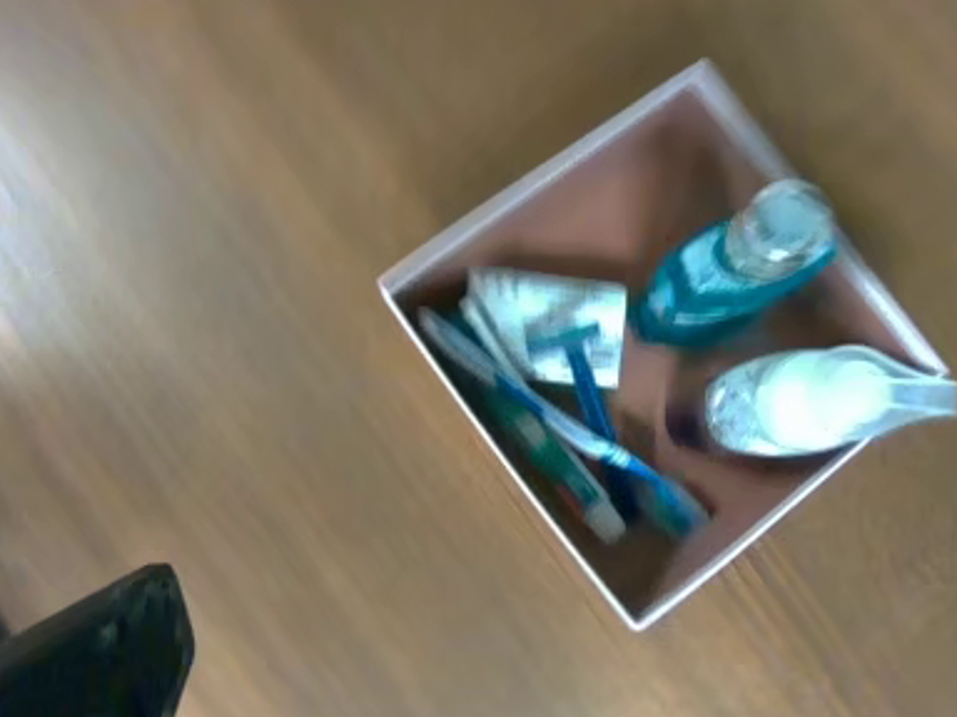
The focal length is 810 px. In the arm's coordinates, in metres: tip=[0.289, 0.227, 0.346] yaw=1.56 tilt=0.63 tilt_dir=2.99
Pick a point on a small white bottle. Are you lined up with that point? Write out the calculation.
Small white bottle: at (801, 397)
Spot straight below the gripper: (513, 500)
Error right in the image ≈ 0.116 m
Error up in the image ≈ 0.047 m
Image right, in the arm's axes = (cos(yaw), sin(yaw)) = (cos(1.56), sin(1.56)) = (0.011, 1.000)
Image up, in the arm's axes = (-sin(yaw), cos(yaw)) = (-1.000, 0.011)
Move = error right × image right + error up × image up = 0.116 × (0.011, 1.000) + 0.047 × (-1.000, 0.011) = (-0.046, 0.117) m
Goal = tip + move = (0.289, 0.227) + (-0.046, 0.117) = (0.243, 0.344) m
Length of the move = √((-0.046)² + 0.117²) = 0.126 m
Lined up (within 0.02 m)? 0.126 ≥ 0.02, so no
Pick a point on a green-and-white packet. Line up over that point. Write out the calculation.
Green-and-white packet: at (547, 317)
Spot straight below the gripper: (513, 500)
Error right in the image ≈ 0.015 m
Error up in the image ≈ 0.097 m
Image right, in the arm's axes = (cos(yaw), sin(yaw)) = (cos(1.56), sin(1.56)) = (0.011, 1.000)
Image up, in the arm's axes = (-sin(yaw), cos(yaw)) = (-1.000, 0.011)
Move = error right × image right + error up × image up = 0.015 × (0.011, 1.000) + 0.097 × (-1.000, 0.011) = (-0.097, 0.016) m
Goal = tip + move = (0.289, 0.227) + (-0.097, 0.016) = (0.192, 0.243) m
Length of the move = √((-0.097)² + 0.016²) = 0.098 m
Lined up before moving (within 0.02 m)? 0.098 ≥ 0.02, so no
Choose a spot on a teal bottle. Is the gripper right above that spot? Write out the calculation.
Teal bottle: at (723, 265)
Spot straight below the gripper: (513, 500)
Error right in the image ≈ 0.080 m
Error up in the image ≈ 0.099 m
Image right, in the arm's axes = (cos(yaw), sin(yaw)) = (cos(1.56), sin(1.56)) = (0.011, 1.000)
Image up, in the arm's axes = (-sin(yaw), cos(yaw)) = (-1.000, 0.011)
Move = error right × image right + error up × image up = 0.080 × (0.011, 1.000) + 0.099 × (-1.000, 0.011) = (-0.098, 0.081) m
Goal = tip + move = (0.289, 0.227) + (-0.098, 0.081) = (0.191, 0.308) m
Length of the move = √((-0.098)² + 0.081²) = 0.127 m
Lined up (within 0.02 m)? 0.127 ≥ 0.02, so no
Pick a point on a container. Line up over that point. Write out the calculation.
Container: at (534, 192)
Spot straight below the gripper: (513, 500)
Error right in the image ≈ 0.004 m
Error up in the image ≈ 0.146 m
Image right, in the arm's axes = (cos(yaw), sin(yaw)) = (cos(1.56), sin(1.56)) = (0.011, 1.000)
Image up, in the arm's axes = (-sin(yaw), cos(yaw)) = (-1.000, 0.011)
Move = error right × image right + error up × image up = 0.004 × (0.011, 1.000) + 0.146 × (-1.000, 0.011) = (-0.146, 0.006) m
Goal = tip + move = (0.289, 0.227) + (-0.146, 0.006) = (0.143, 0.233) m
Length of the move = √((-0.146)² + 0.006²) = 0.146 m
Lined up before moving (within 0.02 m)? 0.146 ≥ 0.02, so no
